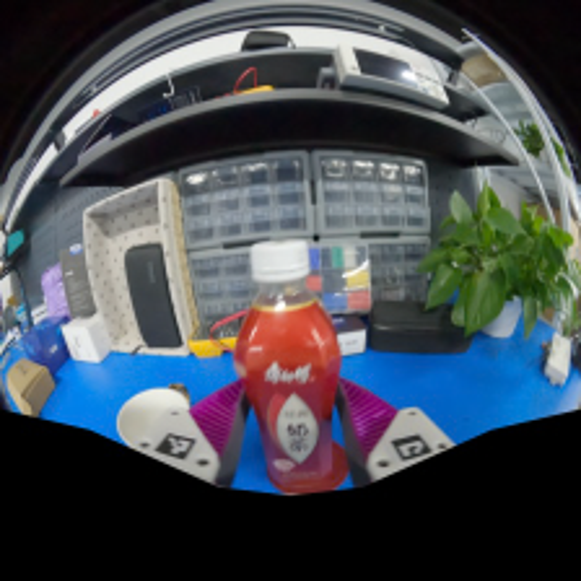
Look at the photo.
Give me the depth of the spot at (457, 400).
About 22.4 cm
What depth does the camera see the spot at (398, 237) at?
About 46.3 cm
i need the depth for the spot at (242, 359)
About 10.9 cm
hey which is further back, the spot at (169, 136) or the spot at (250, 141)
The spot at (250, 141)
